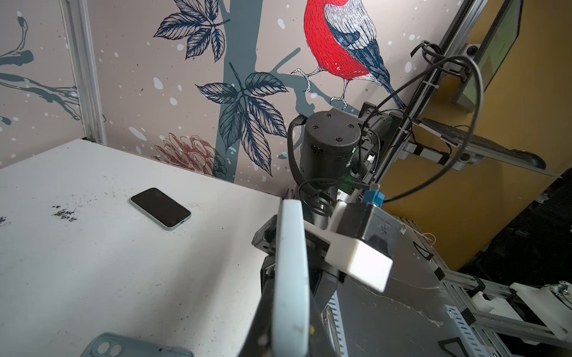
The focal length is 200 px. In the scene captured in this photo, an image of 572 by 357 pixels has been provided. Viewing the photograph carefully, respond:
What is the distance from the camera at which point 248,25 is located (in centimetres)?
54.6

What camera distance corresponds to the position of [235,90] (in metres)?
0.631

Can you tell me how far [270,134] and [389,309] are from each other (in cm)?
57.5

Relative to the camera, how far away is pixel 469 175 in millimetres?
785

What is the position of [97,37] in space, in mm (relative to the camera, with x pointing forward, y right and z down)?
(586, -547, -373)

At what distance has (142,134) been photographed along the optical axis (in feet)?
2.379

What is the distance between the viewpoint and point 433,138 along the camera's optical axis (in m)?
0.682

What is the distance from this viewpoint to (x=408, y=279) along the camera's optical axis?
597 mm

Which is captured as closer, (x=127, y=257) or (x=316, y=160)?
(x=316, y=160)

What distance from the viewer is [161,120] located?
693 millimetres

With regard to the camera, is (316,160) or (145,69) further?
(145,69)

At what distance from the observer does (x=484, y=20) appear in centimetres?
54.1

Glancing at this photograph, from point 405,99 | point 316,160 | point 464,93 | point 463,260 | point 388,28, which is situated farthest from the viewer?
point 463,260

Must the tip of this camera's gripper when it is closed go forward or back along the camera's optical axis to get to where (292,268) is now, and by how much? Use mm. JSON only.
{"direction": "back", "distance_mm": 21}

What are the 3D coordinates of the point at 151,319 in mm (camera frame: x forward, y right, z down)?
(345, -229, 235)

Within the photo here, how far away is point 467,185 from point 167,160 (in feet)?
3.893

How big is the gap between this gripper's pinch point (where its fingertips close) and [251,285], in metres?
0.404

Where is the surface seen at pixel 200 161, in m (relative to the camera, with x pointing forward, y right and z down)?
(0.765, -0.320, -0.046)

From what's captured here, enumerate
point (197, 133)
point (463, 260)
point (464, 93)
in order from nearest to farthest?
point (464, 93), point (197, 133), point (463, 260)

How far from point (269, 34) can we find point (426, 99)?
0.498 metres

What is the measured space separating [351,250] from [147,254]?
472mm

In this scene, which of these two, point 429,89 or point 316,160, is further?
point 429,89

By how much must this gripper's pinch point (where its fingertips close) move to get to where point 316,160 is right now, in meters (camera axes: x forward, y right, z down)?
(0.118, 0.035, -0.064)

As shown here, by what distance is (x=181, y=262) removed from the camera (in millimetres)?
441

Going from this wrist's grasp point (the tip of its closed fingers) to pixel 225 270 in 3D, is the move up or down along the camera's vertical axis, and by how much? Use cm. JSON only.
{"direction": "down", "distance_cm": 15.4}

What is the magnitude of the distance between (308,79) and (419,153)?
442 mm

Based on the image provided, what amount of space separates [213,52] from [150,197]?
1.386 feet
